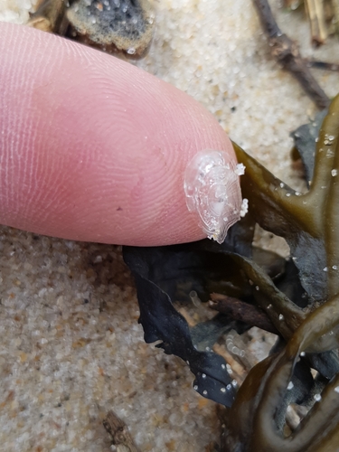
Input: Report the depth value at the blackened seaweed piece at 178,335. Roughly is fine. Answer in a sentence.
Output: The blackened seaweed piece at 178,335 has a depth from the camera of 2 inches.
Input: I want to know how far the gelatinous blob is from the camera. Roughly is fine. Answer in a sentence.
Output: The depth of the gelatinous blob is 2 inches.
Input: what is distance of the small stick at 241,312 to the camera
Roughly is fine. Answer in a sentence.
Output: Seen from the camera, the small stick at 241,312 lies at a depth of 2 inches.
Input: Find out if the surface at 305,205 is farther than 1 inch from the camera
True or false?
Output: True
